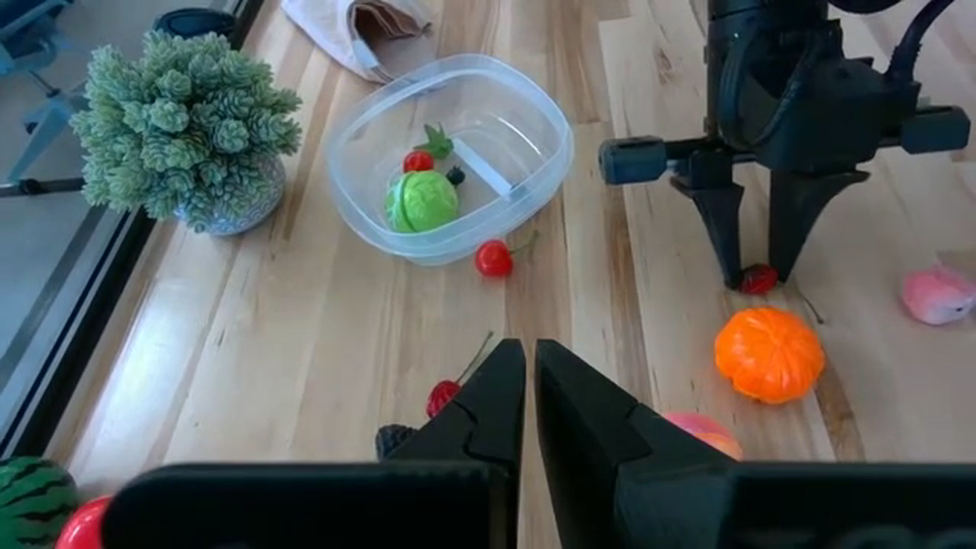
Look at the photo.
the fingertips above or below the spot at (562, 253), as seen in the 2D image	below
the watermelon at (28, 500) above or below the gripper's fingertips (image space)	below
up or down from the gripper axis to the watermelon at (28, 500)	down
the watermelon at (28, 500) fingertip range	36.5 centimeters
